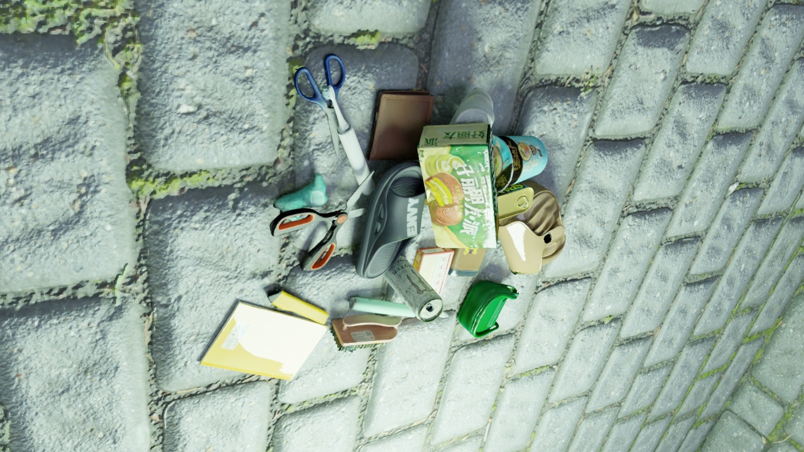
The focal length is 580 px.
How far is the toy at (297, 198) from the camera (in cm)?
95.1
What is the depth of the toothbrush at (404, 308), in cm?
117.6
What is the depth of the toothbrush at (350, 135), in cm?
92.7
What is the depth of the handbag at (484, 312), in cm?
132.4
